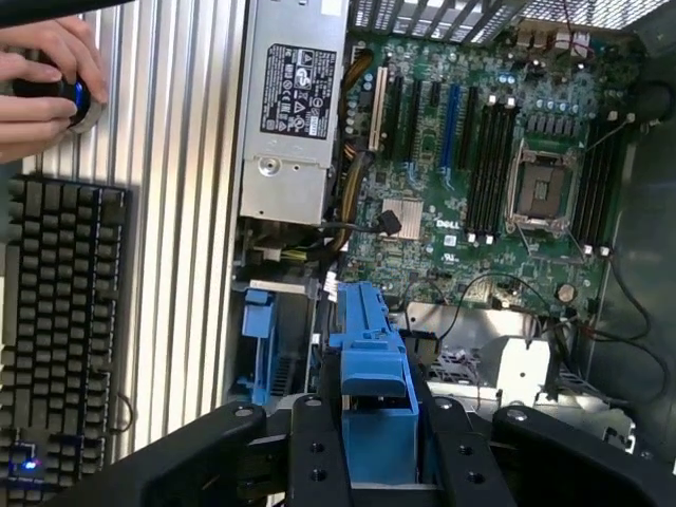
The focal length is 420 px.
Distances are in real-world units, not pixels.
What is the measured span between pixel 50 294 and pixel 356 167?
36.8 cm

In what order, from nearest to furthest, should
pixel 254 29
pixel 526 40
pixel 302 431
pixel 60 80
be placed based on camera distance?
pixel 302 431 < pixel 254 29 < pixel 60 80 < pixel 526 40

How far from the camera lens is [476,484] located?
0.244 ft

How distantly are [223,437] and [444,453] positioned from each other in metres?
0.048

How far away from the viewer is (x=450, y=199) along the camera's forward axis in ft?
1.551

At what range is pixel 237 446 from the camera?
0.312 feet

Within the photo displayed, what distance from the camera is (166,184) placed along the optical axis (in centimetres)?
48.1

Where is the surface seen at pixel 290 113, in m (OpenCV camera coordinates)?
(-0.035, -0.108, 0.310)

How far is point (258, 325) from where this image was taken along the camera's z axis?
1.126 ft

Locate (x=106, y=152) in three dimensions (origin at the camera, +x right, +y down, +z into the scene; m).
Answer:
(-0.267, -0.121, 0.474)

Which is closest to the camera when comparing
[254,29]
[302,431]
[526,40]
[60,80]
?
[302,431]

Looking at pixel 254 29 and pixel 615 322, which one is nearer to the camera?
pixel 254 29

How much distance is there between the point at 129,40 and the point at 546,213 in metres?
0.510

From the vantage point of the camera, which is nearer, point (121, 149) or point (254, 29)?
point (254, 29)

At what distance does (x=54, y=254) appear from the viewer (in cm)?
45.4

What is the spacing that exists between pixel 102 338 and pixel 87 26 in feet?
1.112

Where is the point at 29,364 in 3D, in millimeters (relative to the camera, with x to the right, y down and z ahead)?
(-349, 121, 465)

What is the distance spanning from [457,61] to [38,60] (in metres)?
0.430

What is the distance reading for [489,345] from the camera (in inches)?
17.46

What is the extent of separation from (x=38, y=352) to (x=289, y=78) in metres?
0.416

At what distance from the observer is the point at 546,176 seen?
1.540 ft

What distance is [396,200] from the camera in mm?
469
